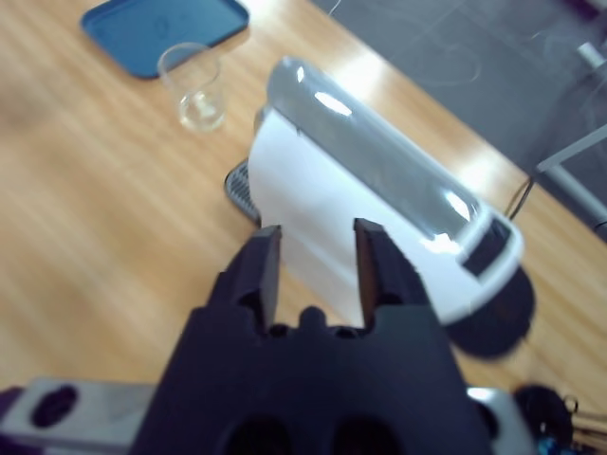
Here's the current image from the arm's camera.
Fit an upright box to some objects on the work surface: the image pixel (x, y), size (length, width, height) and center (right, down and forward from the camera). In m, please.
- clear plastic cup: [191, 72]; [0.086, 0.073, 0.080]; [-0.149, -0.190, 0.399] m

